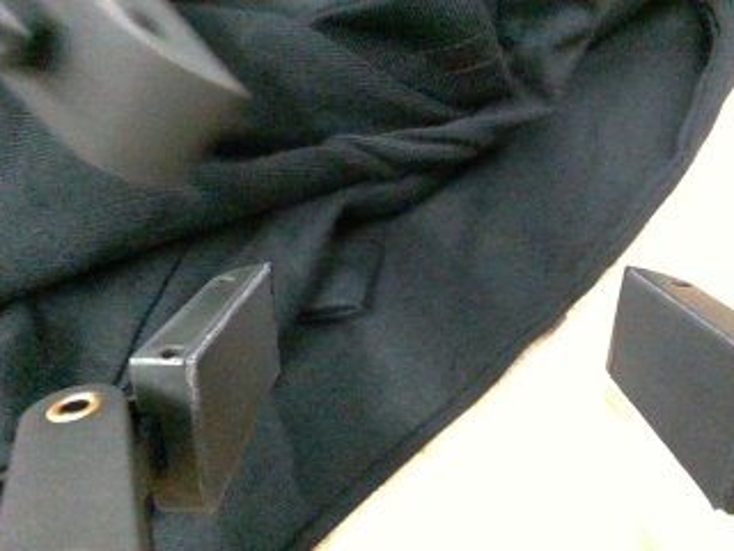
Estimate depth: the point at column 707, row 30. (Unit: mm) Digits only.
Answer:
135
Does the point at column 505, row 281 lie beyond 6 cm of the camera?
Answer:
yes
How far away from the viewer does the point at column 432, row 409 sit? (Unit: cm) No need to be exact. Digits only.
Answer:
11
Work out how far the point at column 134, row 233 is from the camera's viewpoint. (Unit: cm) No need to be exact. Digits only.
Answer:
11
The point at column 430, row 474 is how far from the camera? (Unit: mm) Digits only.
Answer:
101
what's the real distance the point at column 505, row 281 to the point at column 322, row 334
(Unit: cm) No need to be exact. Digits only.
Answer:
4
